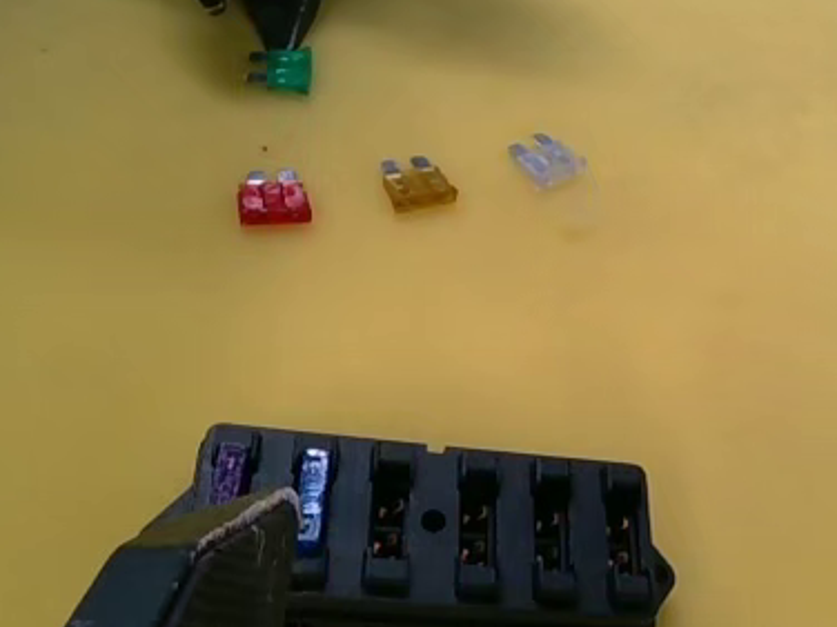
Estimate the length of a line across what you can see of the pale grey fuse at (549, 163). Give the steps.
Physical span ≈ 1.7 cm
Opposite edges: (529, 142), (568, 182)
Span in the image = √((568 − 529)² + (182 − 142)²) = 56 px
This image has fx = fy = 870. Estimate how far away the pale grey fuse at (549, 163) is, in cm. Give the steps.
Distance from the camera = focal length × physical span ÷ span in the image = 870 × 1.7 ÷ 56 = 26.4 cm
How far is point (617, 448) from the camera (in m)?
0.21
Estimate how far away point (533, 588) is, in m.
0.16
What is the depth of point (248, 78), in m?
0.25
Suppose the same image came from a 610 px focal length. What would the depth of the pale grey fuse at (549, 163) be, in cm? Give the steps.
Distance from the camera = focal length × physical span ÷ span in the image = 610 × 1.7 ÷ 56 = 18.5 cm
